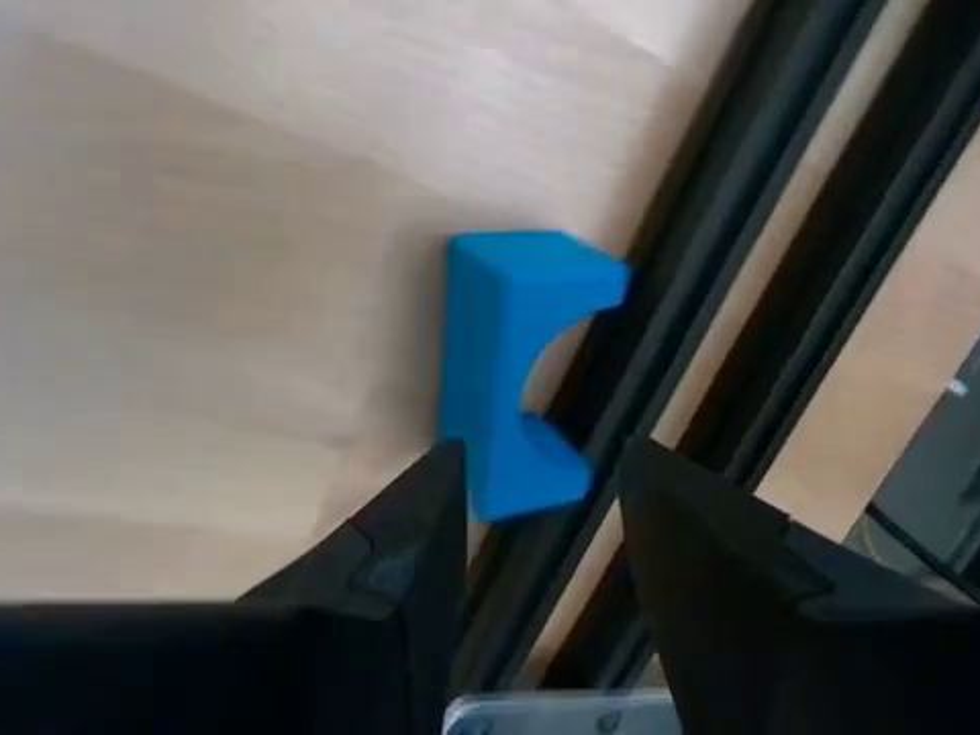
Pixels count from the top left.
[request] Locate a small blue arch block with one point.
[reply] (519, 368)
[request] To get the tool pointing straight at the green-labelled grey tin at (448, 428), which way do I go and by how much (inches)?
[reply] Green-labelled grey tin not visible
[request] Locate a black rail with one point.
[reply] (687, 280)
